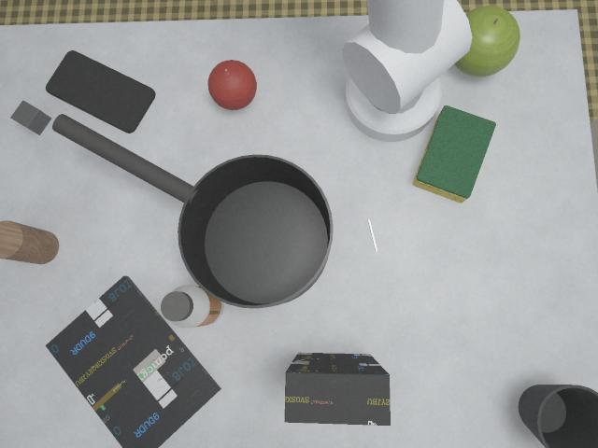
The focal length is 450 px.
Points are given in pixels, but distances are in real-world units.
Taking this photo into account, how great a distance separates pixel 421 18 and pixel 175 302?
0.358 m

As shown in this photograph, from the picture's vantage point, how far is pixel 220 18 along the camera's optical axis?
1.373 m

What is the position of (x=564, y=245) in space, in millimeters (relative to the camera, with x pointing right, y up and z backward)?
(329, -27, -563)

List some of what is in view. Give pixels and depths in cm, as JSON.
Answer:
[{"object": "cup", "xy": [561, 415], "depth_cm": 52.4}, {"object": "cube", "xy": [31, 118], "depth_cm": 60.6}, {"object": "box", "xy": [336, 390], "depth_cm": 38.1}, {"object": "cylinder", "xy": [26, 244], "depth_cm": 53.6}]

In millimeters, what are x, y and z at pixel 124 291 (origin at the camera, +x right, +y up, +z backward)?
(-220, -85, -572)

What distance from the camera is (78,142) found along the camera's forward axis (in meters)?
0.502

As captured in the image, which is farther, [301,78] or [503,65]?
[301,78]

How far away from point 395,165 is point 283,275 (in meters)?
0.205

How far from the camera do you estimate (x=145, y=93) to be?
0.625 m

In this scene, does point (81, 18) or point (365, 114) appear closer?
point (365, 114)

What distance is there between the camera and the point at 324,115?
2.011 ft

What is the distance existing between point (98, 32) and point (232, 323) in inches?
18.13

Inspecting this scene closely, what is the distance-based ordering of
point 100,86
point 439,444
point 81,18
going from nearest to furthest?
point 439,444, point 100,86, point 81,18

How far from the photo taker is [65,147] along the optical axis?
62.7cm

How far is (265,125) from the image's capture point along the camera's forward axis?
615 mm

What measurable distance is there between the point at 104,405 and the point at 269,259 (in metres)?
0.266

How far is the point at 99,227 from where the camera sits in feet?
1.978

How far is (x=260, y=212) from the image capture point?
589 mm
